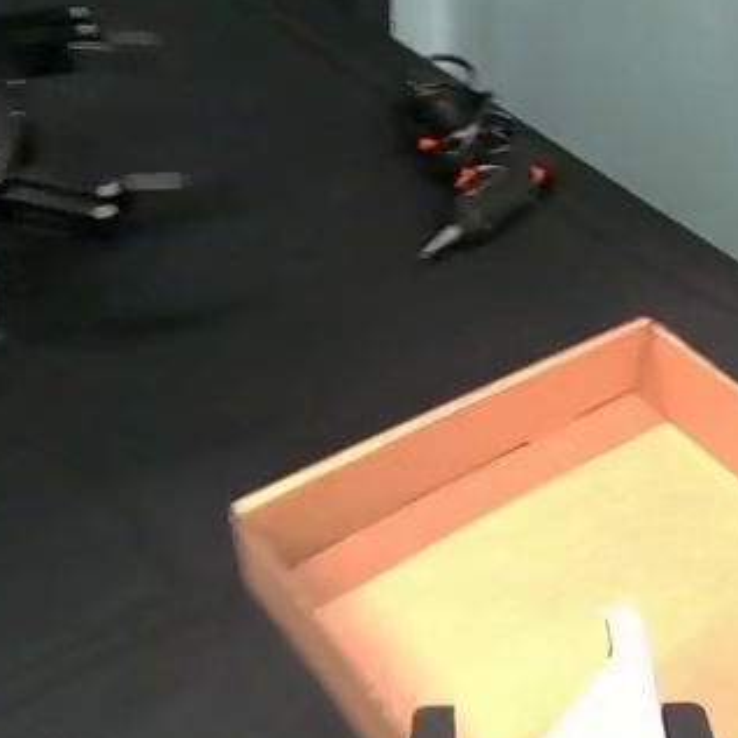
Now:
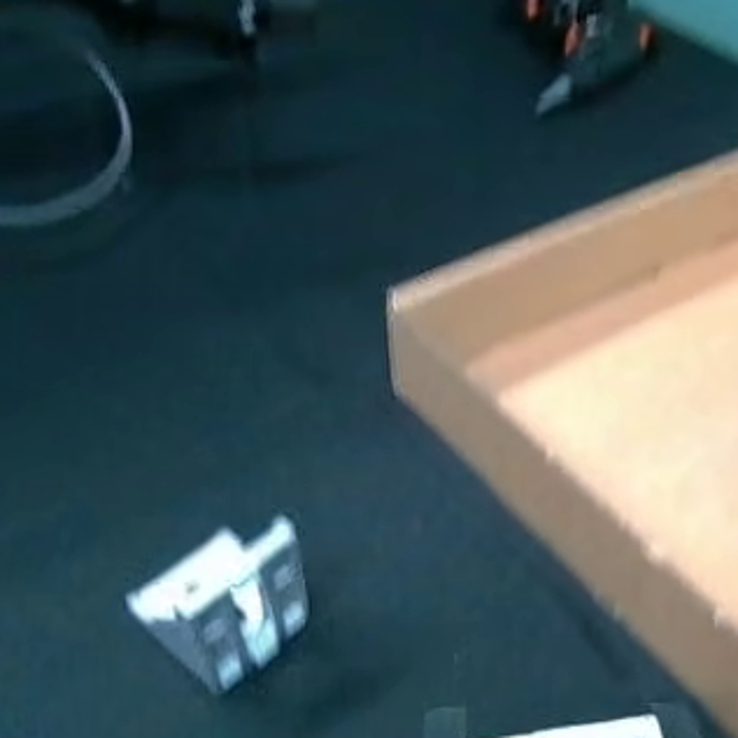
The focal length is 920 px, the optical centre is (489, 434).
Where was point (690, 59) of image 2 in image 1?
[583, 199]
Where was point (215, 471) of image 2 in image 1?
[49, 679]
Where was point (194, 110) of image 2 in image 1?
[77, 251]
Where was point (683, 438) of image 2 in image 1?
[530, 639]
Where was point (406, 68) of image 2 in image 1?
[299, 205]
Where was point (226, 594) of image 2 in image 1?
out of view
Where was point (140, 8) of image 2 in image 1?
out of view
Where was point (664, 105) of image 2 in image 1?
[553, 251]
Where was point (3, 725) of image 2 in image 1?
out of view
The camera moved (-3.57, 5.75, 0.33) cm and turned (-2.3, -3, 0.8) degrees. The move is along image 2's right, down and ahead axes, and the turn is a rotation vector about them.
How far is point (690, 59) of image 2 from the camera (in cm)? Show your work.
Match in image 1: (583, 199)
Lens distortion: small
Corrected for the turn = (583, 199) rotated by (2.3, 3, -0.8) degrees = (630, 156)
Parallax in y = 156 - 59 = 97 px
Pixels from centre = 156 - 434 = -278 px
Depth = (focal length * move down - pixels from centre * move ahead) / parallax = (920 * 5.75 - (-278) * 0.33) / 97 = (5290 - (-91.74)) / 97 = 5381.74 / 97 = 55.5 cm
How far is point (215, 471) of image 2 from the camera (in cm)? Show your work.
Match in image 1: (49, 679)
Lens distortion: small
Corrected for the turn = (49, 679) rotated by (2.3, 3, -0.8) degrees = (114, 640)
Parallax in y = 640 - 471 = 169 px
Pixels from centre = 640 - 434 = 206 px
Depth = (focal length * move down - pixels from centre * move ahead) / parallax = (920 * 5.75 - 206 * 0.33) / 169 = (5290 - 67.98) / 169 = 5222.02 / 169 = 30.9 cm
